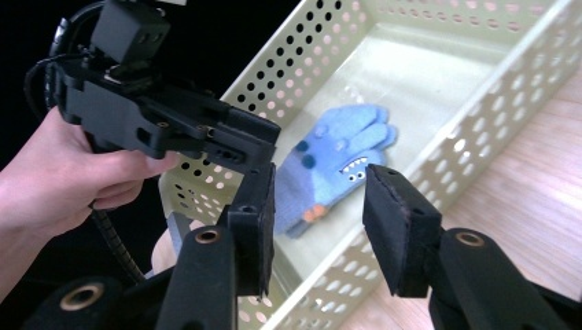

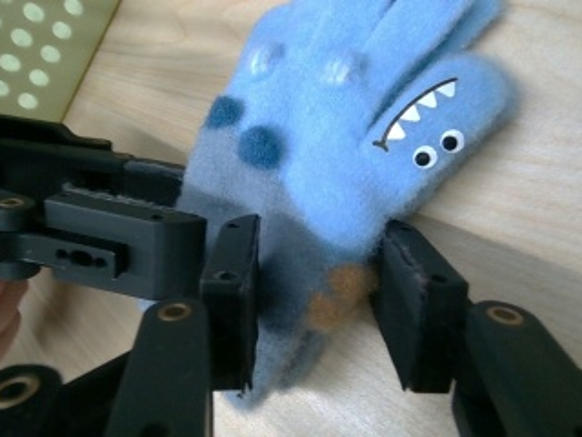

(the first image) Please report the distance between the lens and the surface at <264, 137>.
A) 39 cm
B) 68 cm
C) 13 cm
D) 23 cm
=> D)
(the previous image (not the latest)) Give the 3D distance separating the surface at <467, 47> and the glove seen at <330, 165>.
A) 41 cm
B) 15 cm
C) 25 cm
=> B)
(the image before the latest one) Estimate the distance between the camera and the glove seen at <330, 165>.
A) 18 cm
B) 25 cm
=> B)
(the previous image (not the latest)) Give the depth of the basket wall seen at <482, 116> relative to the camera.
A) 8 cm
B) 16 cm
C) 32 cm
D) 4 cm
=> B)
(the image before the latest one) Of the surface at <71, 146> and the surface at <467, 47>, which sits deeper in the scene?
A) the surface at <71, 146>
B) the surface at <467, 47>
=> B)
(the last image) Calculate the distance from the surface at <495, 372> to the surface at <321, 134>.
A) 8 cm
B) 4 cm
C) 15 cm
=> A)
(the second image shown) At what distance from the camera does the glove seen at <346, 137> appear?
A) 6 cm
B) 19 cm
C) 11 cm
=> C)
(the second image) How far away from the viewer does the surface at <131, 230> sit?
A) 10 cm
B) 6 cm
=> A)
